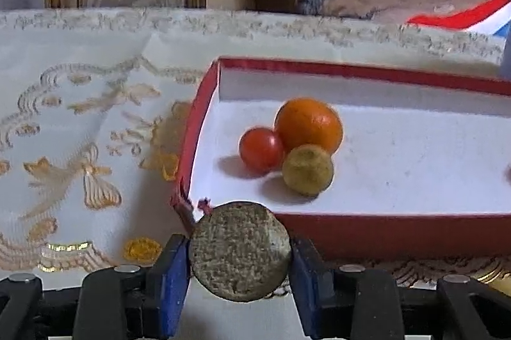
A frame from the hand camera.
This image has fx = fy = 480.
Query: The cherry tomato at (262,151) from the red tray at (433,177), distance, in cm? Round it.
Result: 12 centimeters
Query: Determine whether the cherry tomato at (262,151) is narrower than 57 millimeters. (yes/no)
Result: yes
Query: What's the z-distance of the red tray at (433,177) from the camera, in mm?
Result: 294 millimeters
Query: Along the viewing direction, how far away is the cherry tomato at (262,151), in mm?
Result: 282 millimeters
